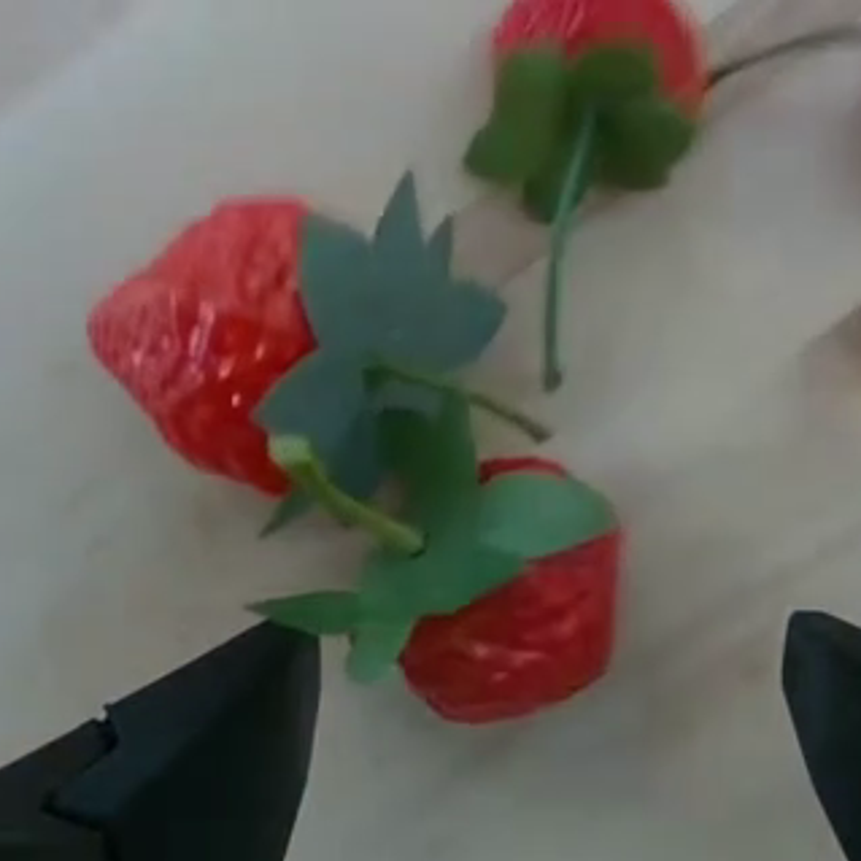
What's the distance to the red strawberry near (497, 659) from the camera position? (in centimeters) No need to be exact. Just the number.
10
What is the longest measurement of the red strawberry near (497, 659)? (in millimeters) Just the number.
25
